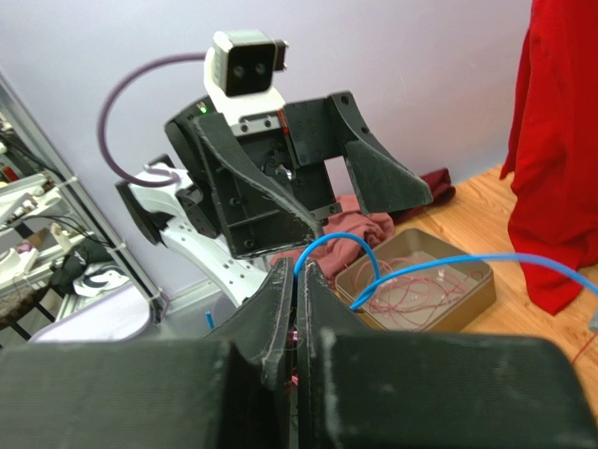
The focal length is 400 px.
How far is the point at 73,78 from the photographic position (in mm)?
660

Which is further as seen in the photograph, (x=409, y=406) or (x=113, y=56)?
(x=113, y=56)

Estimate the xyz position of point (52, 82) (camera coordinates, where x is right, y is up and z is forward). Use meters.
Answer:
(-0.409, 0.236, 0.655)

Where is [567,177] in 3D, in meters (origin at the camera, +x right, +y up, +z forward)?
(0.338, 0.059, 0.504)

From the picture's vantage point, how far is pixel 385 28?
741mm

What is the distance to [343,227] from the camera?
766mm

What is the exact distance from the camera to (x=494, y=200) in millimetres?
788

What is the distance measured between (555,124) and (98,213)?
742 millimetres

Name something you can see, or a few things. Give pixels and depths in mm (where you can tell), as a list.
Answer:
- tan tray [471,299]: 567 mm
- blue cable [550,262]

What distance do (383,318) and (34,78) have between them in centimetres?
69.2

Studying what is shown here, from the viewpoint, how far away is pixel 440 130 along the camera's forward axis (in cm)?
86.2

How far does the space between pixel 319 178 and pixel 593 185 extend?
1.465ft

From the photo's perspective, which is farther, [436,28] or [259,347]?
[436,28]

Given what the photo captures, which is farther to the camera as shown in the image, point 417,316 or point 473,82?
point 473,82

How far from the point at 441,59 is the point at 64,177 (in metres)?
0.747

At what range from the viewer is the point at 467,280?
0.653 meters

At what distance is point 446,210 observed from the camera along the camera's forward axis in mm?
814

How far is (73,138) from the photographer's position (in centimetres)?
70.2
